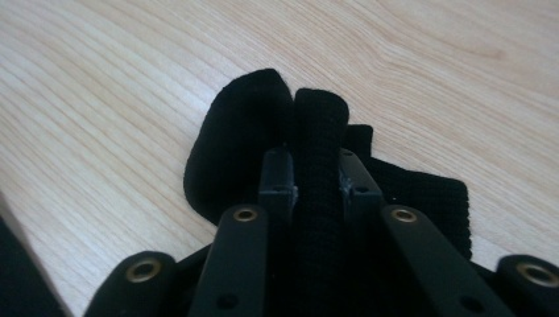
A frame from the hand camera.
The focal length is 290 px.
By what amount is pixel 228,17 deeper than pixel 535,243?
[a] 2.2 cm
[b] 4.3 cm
b
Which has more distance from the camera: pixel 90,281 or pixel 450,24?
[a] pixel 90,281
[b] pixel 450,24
b
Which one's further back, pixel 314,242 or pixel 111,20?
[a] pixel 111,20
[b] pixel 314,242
a
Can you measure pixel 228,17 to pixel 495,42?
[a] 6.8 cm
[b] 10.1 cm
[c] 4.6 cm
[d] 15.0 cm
d
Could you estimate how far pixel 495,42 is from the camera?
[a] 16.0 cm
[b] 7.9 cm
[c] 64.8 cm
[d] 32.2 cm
a
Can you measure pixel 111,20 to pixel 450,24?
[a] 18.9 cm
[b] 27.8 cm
a
